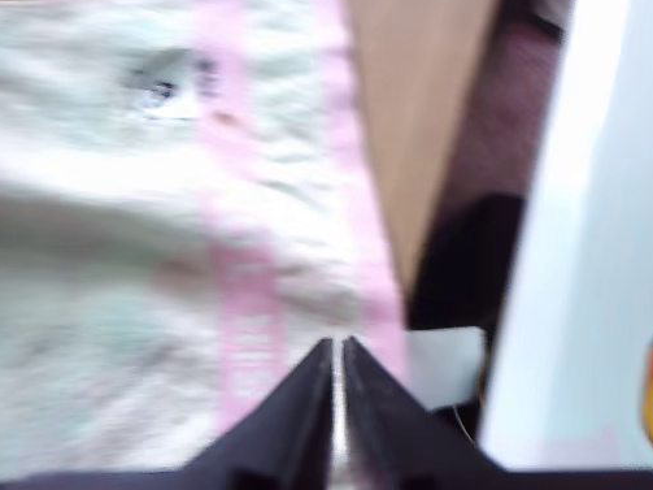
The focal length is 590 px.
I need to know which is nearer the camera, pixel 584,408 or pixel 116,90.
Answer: pixel 584,408
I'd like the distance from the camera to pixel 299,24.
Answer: 245 mm
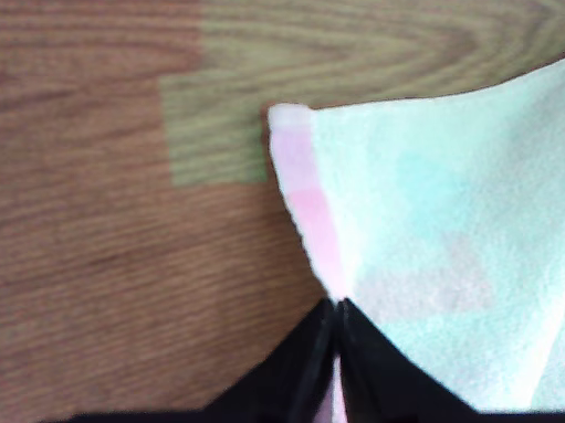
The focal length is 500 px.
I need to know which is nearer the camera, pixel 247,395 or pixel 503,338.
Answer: pixel 247,395
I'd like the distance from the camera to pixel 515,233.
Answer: 173 mm
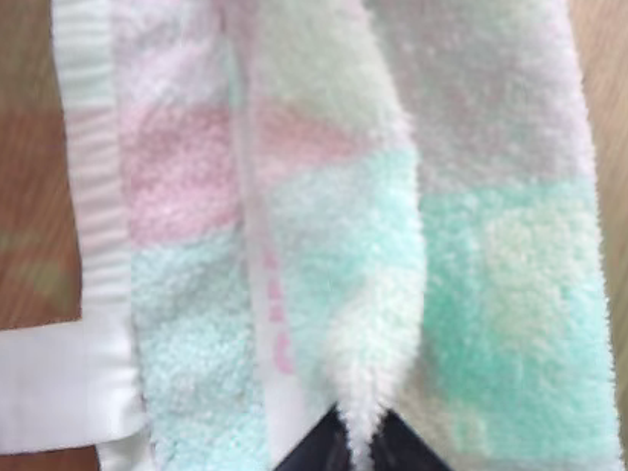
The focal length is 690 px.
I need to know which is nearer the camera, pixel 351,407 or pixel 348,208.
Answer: pixel 351,407
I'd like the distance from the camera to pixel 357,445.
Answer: 114 mm
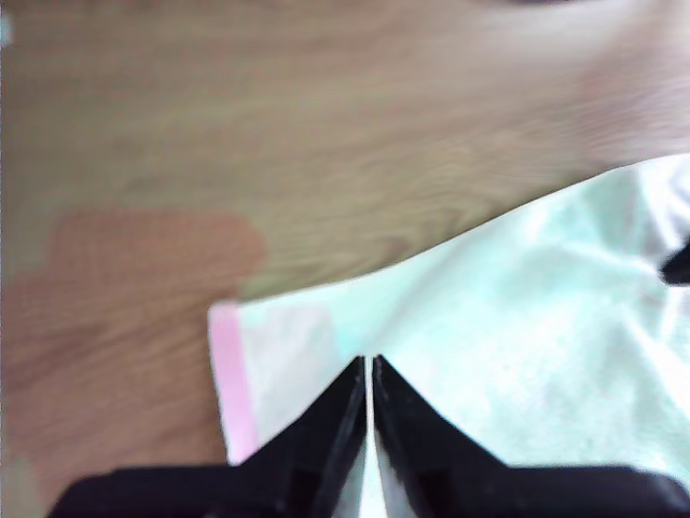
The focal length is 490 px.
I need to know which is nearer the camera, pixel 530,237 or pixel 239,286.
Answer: pixel 239,286
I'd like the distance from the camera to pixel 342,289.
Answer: 238 mm
